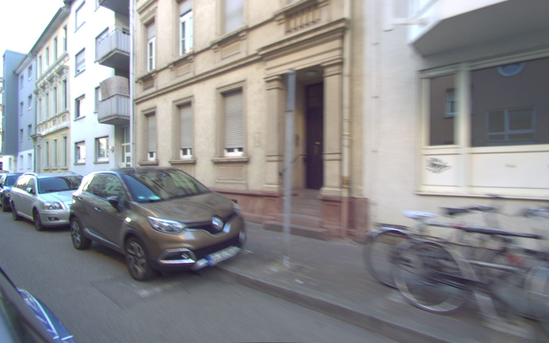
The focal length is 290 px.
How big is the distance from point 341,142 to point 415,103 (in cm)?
151

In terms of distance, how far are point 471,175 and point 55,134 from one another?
82.9 feet

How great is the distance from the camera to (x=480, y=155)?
14.8 feet

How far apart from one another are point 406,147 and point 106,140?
1728 cm

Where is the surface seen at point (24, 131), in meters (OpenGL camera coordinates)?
(-24.46, 3.79, -28.34)

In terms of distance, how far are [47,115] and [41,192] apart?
20.0 metres

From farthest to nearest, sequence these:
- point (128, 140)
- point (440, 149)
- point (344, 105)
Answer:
point (128, 140) > point (344, 105) > point (440, 149)

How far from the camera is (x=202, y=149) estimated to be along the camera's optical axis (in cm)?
905

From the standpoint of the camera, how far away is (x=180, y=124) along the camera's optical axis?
10.2 metres

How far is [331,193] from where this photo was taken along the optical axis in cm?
587

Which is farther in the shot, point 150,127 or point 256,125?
point 150,127

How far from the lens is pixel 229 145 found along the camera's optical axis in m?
8.48

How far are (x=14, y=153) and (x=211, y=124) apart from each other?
3309 centimetres

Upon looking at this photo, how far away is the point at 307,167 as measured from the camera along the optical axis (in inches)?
307

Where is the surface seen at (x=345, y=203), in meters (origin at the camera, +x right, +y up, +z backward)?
(1.50, -0.64, -5.72)

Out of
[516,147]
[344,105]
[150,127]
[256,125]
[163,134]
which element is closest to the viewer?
[516,147]

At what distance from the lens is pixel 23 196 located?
8166mm

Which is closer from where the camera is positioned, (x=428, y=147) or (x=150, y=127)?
(x=428, y=147)

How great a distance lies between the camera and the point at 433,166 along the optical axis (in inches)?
194

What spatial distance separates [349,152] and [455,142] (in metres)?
1.79

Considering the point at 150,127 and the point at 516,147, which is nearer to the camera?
the point at 516,147

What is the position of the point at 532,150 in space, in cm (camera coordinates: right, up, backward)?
(378, 28, -412)

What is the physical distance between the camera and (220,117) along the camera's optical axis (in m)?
8.56
